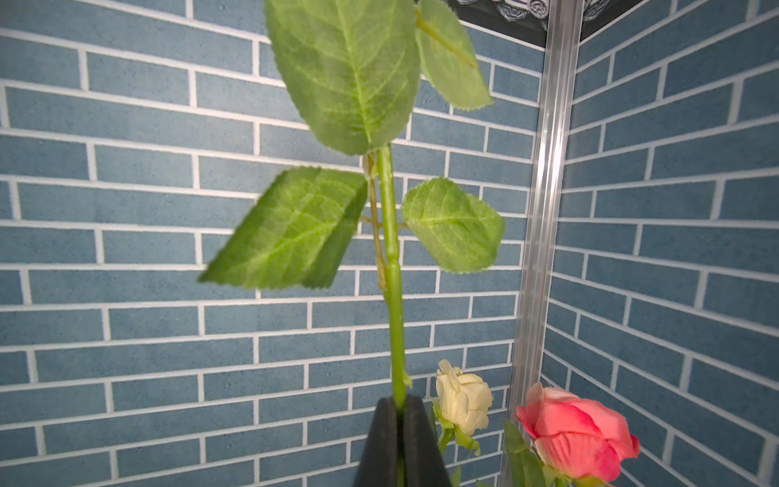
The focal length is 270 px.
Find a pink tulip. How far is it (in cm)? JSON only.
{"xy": [582, 438], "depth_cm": 19.0}
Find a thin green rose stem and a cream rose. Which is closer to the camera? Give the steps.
Thin green rose stem: pixel (390, 234), depth: about 8.2 cm
Cream rose: pixel (463, 391), depth: about 27.9 cm
Compare the depths: 8.2 < 27.9
Closer to the camera: thin green rose stem
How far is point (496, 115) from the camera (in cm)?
41.9
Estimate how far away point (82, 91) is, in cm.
27.5
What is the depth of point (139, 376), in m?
0.33
